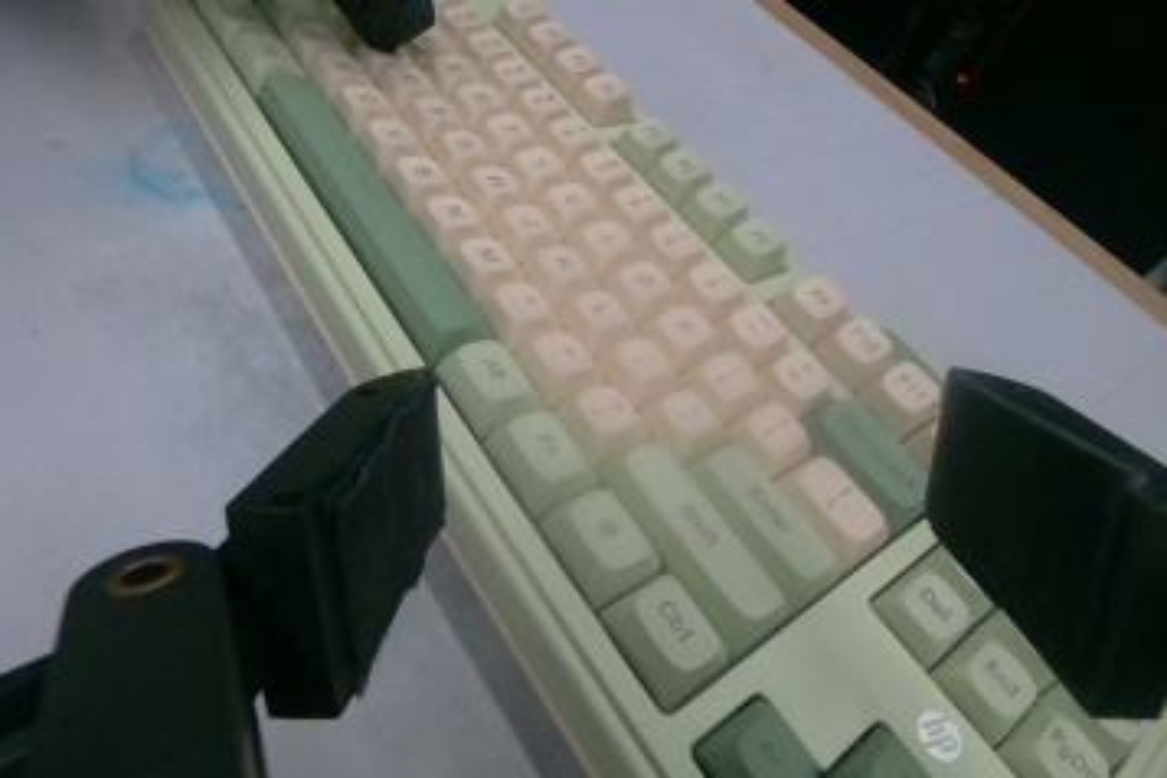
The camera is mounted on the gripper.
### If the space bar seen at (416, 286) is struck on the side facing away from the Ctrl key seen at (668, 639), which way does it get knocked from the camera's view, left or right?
right

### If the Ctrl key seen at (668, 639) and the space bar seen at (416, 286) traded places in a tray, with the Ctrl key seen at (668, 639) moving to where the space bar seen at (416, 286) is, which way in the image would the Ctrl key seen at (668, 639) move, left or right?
left

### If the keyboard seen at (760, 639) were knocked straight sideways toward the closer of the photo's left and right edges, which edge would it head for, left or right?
right

